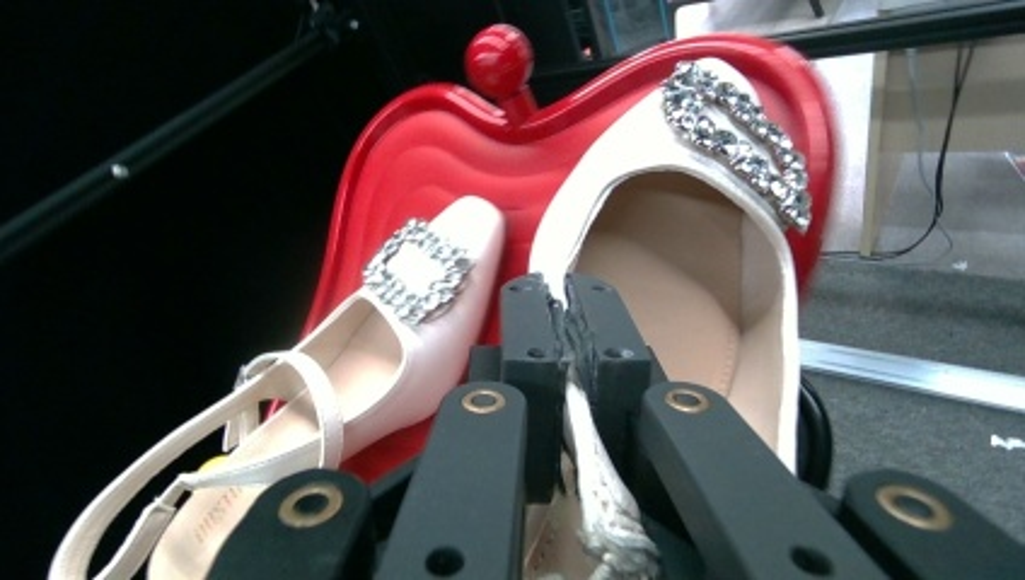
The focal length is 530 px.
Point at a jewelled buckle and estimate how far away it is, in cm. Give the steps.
Position in the image: (421, 300)
Edge pixels: (391, 305), (446, 240)
Size in pixels = √((446 − 391)² + (305 − 240)²) = 85 px
Real size ≈ 3.8 cm
Distance = focal length × real size / size in pixels = 530 × 3.8 / 85 = 23.7 cm
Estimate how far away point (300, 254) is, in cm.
136.0
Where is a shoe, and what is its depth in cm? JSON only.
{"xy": [361, 380], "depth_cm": 26.0}
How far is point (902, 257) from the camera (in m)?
1.423
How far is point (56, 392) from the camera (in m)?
1.005
